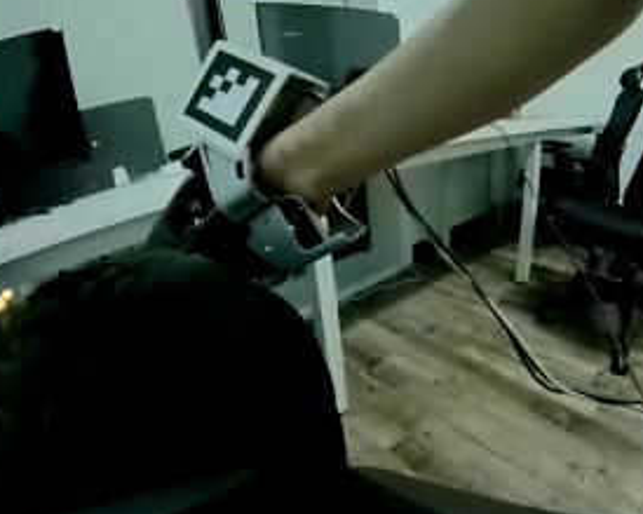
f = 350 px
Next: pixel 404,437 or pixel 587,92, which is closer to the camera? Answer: pixel 404,437
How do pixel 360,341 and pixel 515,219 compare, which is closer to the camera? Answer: pixel 360,341
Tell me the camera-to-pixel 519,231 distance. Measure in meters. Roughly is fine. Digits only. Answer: 2.3
